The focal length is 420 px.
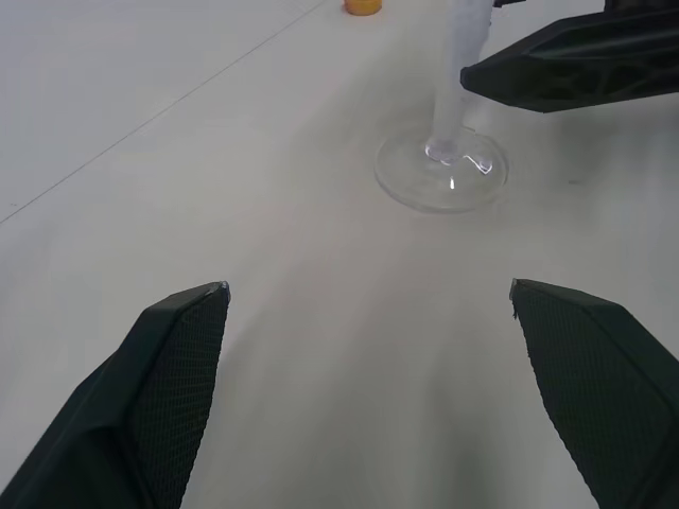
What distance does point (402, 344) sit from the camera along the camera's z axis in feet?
0.521

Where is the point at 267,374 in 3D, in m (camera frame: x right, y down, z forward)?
(-0.025, 0.042, 0.152)

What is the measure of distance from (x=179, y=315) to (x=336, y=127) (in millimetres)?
193

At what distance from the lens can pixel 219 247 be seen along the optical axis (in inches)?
7.53

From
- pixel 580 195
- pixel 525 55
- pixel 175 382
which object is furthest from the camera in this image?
pixel 580 195

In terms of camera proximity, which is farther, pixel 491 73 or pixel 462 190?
pixel 462 190

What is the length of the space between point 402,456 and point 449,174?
0.142m

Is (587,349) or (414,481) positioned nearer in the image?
(587,349)

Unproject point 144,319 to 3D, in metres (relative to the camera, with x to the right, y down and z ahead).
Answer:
(-0.034, 0.011, 0.074)

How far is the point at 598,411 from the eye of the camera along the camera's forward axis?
69 mm

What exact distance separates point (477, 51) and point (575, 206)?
0.329ft

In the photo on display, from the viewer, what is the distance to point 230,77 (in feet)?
0.924

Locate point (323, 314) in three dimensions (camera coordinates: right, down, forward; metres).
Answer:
(-0.006, 0.022, 0.169)

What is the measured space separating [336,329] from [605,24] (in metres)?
0.131

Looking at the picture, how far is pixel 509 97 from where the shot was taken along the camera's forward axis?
141 millimetres

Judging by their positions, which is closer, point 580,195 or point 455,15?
point 455,15

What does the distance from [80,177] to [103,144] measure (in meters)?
0.028

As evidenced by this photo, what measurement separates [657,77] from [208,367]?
14.7cm

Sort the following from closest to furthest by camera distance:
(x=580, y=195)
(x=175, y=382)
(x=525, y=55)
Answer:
(x=175, y=382)
(x=525, y=55)
(x=580, y=195)

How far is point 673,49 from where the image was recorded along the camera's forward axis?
116mm

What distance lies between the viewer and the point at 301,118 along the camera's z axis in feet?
0.824

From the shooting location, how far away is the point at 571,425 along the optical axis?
77 millimetres

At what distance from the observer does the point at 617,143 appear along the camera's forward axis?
0.228m
